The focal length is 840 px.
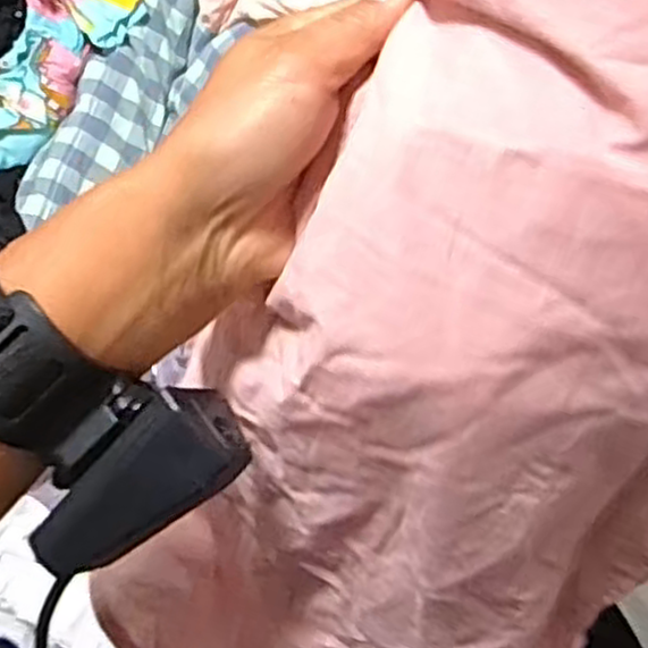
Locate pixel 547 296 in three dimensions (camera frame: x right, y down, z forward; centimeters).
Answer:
(5.7, -0.8, 21.9)

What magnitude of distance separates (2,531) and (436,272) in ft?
2.469

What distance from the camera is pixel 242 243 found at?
10.20 inches

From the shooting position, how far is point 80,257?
25.2 centimetres

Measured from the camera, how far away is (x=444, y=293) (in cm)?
22.6

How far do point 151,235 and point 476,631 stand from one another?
0.576 feet

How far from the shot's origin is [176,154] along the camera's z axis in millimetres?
244

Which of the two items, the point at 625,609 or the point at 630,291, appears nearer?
the point at 630,291

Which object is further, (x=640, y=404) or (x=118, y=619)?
(x=118, y=619)

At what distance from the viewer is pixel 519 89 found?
0.714 ft

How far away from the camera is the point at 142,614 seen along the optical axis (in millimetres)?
445

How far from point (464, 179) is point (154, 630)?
32.3 cm

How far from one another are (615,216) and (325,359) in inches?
3.53

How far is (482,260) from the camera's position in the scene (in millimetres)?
222

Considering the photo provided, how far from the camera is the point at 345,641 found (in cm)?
33.8

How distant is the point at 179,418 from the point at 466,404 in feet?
0.274

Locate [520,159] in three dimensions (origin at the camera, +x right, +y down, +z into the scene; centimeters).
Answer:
(5.0, -4.3, 21.2)

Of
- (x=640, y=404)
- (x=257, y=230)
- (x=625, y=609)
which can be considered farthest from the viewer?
(x=625, y=609)

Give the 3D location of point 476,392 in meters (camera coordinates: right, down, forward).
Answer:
(0.041, 0.017, 0.233)

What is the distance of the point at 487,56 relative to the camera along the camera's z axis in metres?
0.227

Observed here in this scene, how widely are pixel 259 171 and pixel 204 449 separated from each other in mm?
83

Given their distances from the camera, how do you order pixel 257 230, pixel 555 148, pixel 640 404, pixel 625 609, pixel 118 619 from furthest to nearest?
pixel 625 609 > pixel 118 619 > pixel 257 230 > pixel 640 404 > pixel 555 148

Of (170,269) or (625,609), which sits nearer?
(170,269)
